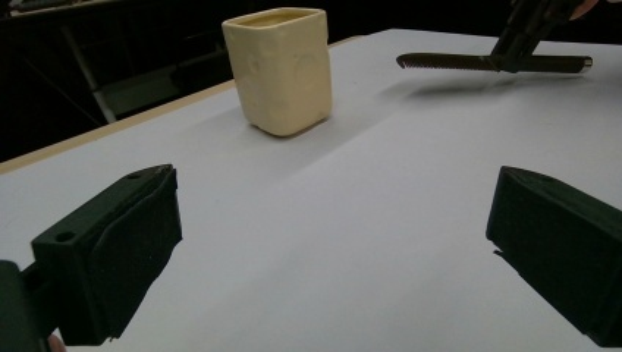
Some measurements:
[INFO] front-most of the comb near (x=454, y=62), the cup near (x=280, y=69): The cup.
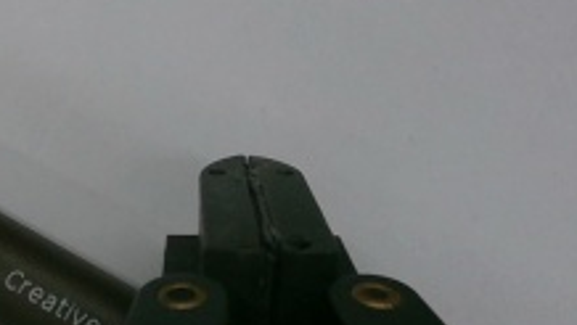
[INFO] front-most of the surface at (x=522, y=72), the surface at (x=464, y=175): The surface at (x=464, y=175).
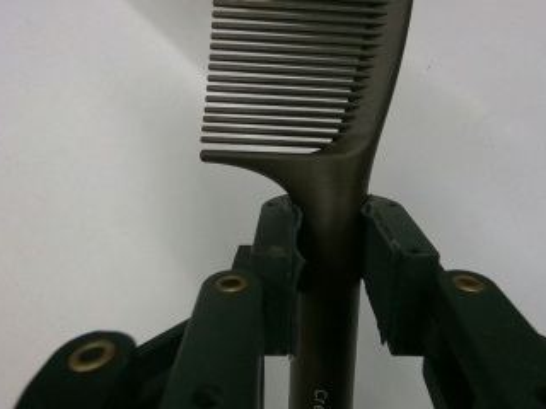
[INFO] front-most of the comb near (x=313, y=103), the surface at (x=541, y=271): The comb near (x=313, y=103).
